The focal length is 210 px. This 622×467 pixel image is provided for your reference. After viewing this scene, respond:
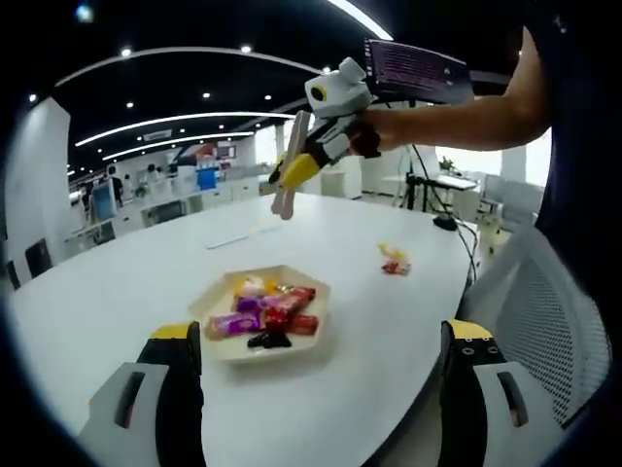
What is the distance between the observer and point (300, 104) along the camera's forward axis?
4.662 m

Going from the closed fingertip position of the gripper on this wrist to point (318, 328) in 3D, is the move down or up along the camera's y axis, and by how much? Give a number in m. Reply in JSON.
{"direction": "down", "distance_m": 0.061}

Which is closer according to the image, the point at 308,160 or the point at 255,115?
the point at 308,160

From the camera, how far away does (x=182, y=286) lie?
0.349 meters

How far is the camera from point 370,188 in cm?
502.3

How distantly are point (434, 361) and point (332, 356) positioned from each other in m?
0.127

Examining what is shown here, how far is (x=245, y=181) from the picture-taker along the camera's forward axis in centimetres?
271.2

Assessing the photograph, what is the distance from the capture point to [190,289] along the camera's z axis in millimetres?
343

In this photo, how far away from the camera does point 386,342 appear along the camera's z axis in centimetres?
22.8

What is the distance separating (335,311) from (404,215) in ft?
1.967

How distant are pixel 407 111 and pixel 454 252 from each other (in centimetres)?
37.5

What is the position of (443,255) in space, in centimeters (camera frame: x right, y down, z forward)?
(30.6, 4.4, 43.7)

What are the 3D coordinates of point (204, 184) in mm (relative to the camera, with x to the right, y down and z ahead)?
(-1420, -658, 2208)

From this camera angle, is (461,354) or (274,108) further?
(274,108)

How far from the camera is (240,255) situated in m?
0.489

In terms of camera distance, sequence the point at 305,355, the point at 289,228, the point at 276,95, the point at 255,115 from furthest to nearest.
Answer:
the point at 255,115 > the point at 276,95 > the point at 289,228 > the point at 305,355

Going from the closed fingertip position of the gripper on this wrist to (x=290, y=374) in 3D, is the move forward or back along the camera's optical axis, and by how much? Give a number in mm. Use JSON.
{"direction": "forward", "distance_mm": 67}

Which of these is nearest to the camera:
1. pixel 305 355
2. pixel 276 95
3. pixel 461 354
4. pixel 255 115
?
pixel 461 354

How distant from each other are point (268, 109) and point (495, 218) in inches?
247.16

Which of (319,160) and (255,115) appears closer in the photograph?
(319,160)

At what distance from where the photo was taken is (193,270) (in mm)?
412

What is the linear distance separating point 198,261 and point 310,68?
357.7 centimetres

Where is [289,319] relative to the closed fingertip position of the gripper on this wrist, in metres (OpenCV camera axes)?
(-0.036, 0.057, 0.127)

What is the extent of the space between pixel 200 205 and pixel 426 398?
2.659 meters

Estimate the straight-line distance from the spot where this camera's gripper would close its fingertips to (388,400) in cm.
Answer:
13.8

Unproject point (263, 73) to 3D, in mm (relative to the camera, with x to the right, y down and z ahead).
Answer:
(-1035, -3073, 2839)

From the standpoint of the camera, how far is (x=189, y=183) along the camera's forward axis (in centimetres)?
210.1
